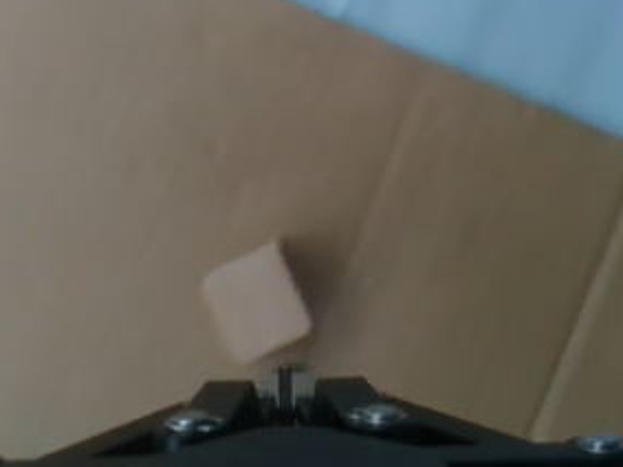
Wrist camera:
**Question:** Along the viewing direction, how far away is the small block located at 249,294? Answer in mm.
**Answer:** Its depth is about 337 millimeters.

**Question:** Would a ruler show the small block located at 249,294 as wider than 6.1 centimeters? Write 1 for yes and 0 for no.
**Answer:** 0

